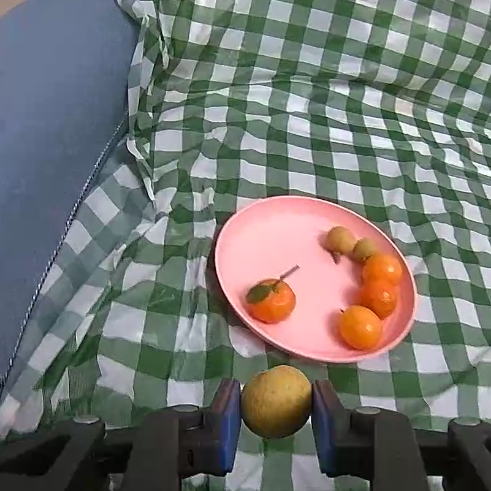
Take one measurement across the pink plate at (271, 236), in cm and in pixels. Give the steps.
Actual size ≈ 19.9 cm
Edges: (221, 232), (410, 327)
Size in the image = √((410 - 221)² + (327 - 232)²) = 212 px
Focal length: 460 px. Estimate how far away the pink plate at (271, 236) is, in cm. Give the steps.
Depth = focal length · actual size / size in the image = 460 · 19.9 / 212 = 43.2 cm
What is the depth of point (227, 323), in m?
0.380
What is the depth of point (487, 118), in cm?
73.1
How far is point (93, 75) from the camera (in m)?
0.391
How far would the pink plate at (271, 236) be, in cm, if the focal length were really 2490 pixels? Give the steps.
Depth = focal length · actual size / size in the image = 2490 · 19.9 / 212 = 233.7 cm
